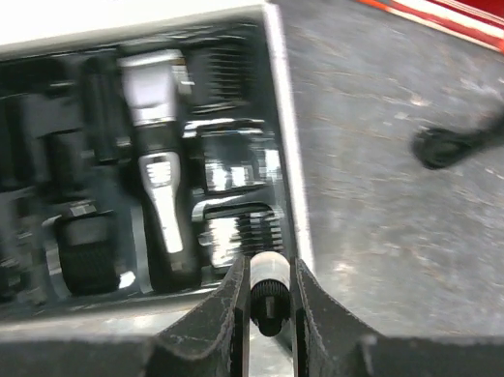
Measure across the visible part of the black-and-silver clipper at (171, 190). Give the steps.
Actual span ≈ 18.1 cm
Edge pixels: (149, 53), (186, 284)
Apparent span = √((186 − 149)² + (284 − 53)²) = 234 px
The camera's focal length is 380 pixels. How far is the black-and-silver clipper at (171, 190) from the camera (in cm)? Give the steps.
Distance from the camera = focal length × actual span ÷ apparent span = 380 × 18.1 ÷ 234 = 29.4 cm
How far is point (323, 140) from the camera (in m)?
0.323
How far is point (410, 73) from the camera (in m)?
0.316
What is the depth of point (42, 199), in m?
0.289
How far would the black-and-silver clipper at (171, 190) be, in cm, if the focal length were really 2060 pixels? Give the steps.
Distance from the camera = focal length × actual span ÷ apparent span = 2060 × 18.1 ÷ 234 = 159.3 cm
